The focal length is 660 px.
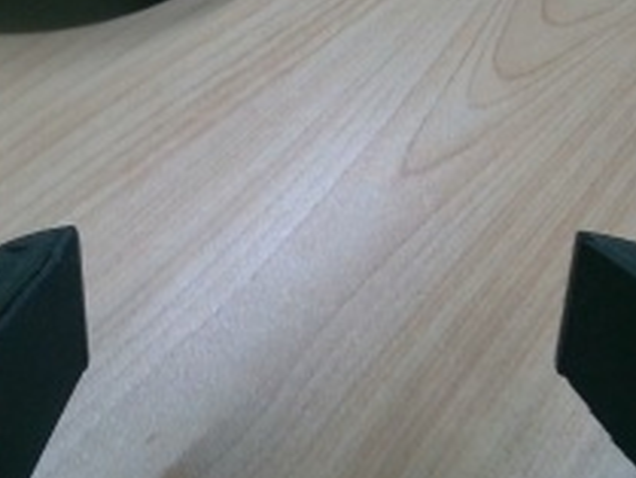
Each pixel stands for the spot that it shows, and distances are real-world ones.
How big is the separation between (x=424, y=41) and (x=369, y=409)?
4.43 inches

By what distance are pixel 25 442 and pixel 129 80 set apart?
125 mm

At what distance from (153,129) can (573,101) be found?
0.111 metres

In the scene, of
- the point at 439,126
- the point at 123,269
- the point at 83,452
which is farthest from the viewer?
the point at 439,126

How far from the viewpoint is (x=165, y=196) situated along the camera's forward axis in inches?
6.15

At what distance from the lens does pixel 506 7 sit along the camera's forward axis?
20.4 centimetres

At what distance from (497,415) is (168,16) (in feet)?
0.474

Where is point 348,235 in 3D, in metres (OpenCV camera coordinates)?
(0.006, -0.001, 0.152)

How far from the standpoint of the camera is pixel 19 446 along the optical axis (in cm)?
7.5

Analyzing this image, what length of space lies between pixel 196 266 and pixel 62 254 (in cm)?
5.9

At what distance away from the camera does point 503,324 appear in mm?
141

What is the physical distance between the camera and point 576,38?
0.644 ft

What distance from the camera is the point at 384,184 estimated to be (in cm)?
16.1

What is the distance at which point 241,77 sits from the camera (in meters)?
0.181

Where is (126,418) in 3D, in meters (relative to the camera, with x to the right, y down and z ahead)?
(-0.037, 0.035, 0.124)

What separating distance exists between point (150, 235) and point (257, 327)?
34mm

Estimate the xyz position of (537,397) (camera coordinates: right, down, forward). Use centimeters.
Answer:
(4.2, 3.1, 13.2)

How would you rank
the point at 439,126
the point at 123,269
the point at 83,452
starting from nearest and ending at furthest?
the point at 83,452 → the point at 123,269 → the point at 439,126

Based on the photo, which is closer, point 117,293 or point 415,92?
point 117,293

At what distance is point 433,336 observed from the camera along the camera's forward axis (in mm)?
138

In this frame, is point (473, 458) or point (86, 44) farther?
point (86, 44)

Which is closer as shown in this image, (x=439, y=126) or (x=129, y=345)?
(x=129, y=345)

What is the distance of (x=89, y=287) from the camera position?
0.141 meters
